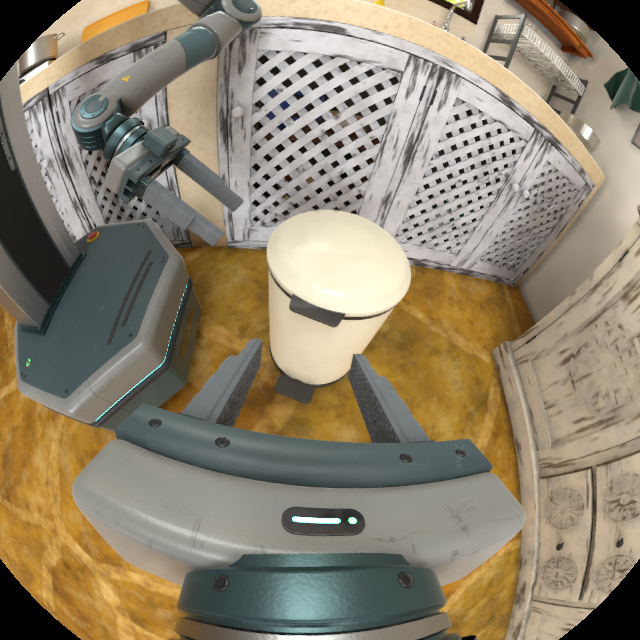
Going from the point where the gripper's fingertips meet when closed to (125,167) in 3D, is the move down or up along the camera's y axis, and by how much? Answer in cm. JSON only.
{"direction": "up", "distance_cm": 20.0}

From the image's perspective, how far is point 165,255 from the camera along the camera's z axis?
1.484 feet

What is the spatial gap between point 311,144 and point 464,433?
0.97m

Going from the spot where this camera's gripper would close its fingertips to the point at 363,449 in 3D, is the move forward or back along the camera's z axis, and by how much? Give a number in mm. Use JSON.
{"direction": "back", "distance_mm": 135}

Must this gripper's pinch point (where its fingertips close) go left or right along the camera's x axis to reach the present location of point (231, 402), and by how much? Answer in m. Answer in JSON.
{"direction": "left", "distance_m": 0.033}

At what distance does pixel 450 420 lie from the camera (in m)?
0.62

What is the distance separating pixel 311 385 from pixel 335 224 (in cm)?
38.2

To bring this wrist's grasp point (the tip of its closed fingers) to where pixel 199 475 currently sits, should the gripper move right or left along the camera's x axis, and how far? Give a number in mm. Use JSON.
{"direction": "left", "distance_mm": 19}

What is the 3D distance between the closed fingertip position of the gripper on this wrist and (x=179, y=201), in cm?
23.5

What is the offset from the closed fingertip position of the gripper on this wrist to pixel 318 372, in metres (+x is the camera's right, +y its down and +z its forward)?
(0.008, 0.082, 0.319)

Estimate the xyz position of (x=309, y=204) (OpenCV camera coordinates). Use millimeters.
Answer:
(-34, -375, 720)

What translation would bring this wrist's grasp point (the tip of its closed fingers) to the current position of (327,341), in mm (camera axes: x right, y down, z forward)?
(24, 1, 194)

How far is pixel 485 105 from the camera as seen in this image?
0.37 metres

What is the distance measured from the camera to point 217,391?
10.7cm

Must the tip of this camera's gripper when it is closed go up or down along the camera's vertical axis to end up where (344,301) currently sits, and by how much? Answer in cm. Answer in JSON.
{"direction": "up", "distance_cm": 5.9}

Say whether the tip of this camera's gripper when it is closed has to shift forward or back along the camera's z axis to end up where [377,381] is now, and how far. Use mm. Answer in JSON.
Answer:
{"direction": "back", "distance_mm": 54}

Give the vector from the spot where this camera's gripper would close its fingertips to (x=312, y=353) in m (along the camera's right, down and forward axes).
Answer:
(-0.002, 0.028, 0.241)

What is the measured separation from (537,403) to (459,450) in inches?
33.98

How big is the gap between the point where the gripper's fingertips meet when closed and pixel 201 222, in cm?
20.7

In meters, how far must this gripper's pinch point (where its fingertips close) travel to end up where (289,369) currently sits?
0.37
